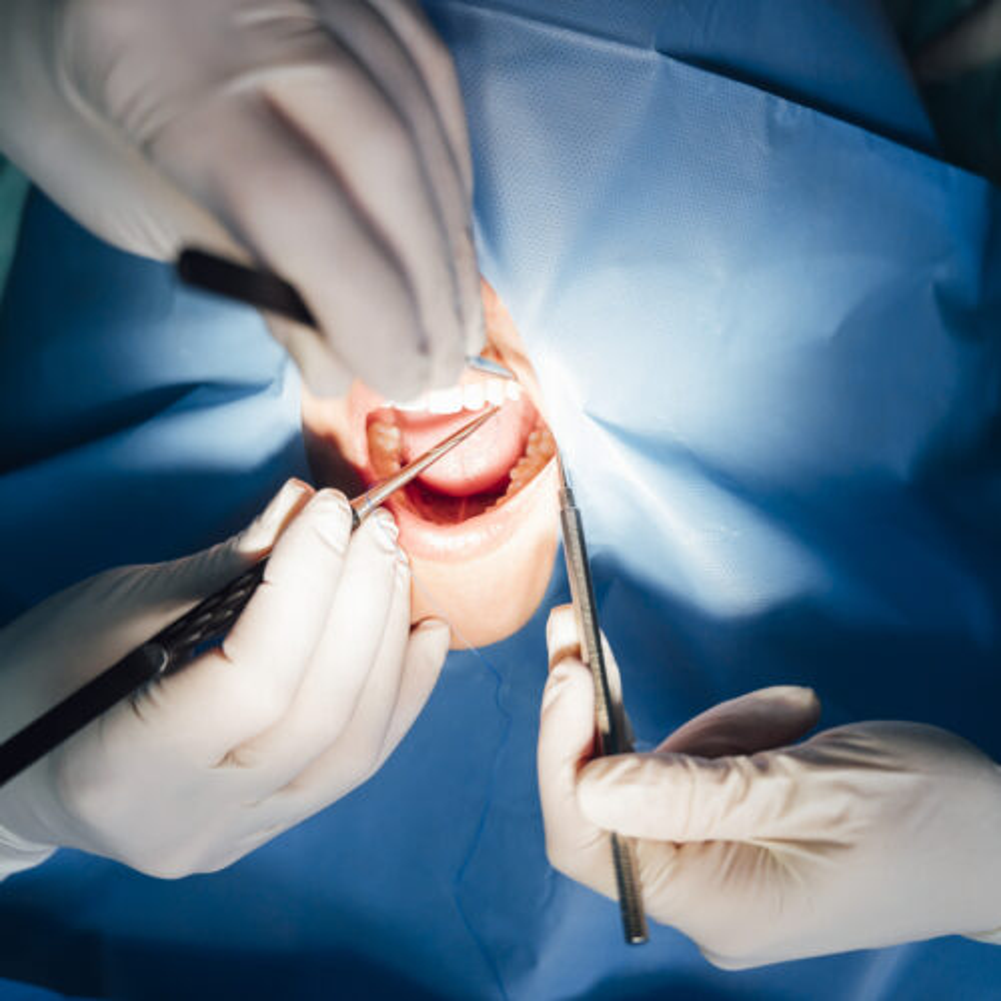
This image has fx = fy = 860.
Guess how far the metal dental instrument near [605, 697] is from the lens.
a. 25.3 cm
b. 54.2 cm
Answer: a
